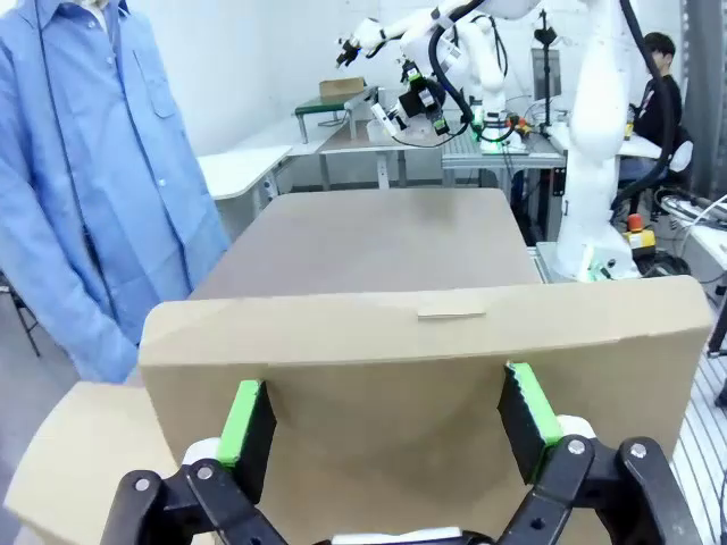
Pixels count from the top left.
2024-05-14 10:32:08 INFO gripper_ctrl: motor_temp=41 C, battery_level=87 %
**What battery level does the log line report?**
87 %

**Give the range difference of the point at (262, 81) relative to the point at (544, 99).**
The point at (262, 81) is 3.1 ft farther back.

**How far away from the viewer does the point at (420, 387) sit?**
Looks like 0.4 ft.

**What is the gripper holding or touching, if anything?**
It seems to be touching a cardboard box.

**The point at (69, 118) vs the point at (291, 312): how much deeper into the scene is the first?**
I'd say 1.0 ft.

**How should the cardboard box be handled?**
Use gentle, even pressure on the cardboard so its flaps and panels don't bend or crush.

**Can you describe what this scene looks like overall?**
A two-fingered gripper with green tips is at a brown cardboard box in a bright, white-walled workspace. White robot arms and tables stand behind it, and a person in dark clothing sits in the background on the right. Someone in a light blue coat or shirt is close by on the left.

